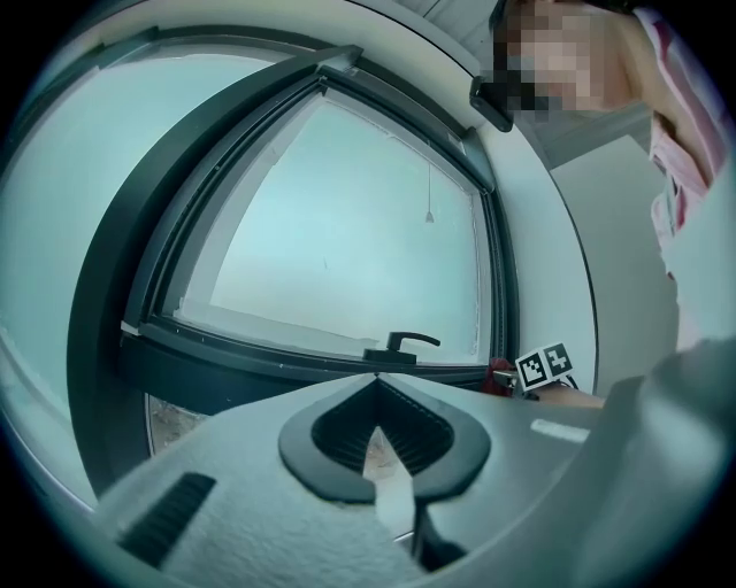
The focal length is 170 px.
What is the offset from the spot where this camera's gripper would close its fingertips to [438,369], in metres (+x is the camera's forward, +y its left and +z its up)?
(0.233, -0.136, -0.113)

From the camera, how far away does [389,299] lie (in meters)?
0.38

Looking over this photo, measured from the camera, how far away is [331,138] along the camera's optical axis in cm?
38.2

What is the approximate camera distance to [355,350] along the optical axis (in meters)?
0.32

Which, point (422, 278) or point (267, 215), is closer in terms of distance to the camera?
point (267, 215)

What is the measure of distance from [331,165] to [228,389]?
48.5cm

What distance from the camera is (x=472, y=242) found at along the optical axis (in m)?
0.61

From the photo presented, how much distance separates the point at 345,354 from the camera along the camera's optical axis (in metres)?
0.31

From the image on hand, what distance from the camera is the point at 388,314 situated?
37.2 centimetres

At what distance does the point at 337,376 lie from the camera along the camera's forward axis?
0.23 m

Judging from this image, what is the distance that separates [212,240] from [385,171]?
1.533 ft

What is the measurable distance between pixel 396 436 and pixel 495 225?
2.552ft

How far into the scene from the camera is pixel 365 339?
336mm

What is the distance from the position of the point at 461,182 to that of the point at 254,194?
771 millimetres

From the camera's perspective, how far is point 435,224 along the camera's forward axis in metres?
0.51

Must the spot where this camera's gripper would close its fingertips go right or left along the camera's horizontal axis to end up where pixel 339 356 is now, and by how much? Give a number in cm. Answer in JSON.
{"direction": "left", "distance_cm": 6.1}

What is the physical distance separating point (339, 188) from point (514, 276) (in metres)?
0.64

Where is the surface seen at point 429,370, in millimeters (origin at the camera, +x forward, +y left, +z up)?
(328, -118, -161)

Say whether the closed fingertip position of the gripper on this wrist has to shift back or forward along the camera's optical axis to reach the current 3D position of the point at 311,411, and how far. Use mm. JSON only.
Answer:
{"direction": "back", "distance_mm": 45}

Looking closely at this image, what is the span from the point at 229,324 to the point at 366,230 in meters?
0.33

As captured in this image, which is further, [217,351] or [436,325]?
[436,325]

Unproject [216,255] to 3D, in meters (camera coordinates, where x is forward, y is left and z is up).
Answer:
(0.233, 0.260, 0.061)

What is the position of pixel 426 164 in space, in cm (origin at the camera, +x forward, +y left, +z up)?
(56.7, -21.0, 49.2)

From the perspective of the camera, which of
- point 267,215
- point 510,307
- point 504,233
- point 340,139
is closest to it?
point 267,215

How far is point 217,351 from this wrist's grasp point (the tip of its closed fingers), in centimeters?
19.5

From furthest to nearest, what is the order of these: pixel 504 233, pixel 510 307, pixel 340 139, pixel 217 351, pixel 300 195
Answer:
pixel 504 233, pixel 510 307, pixel 340 139, pixel 300 195, pixel 217 351

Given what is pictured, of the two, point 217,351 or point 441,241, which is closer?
point 217,351
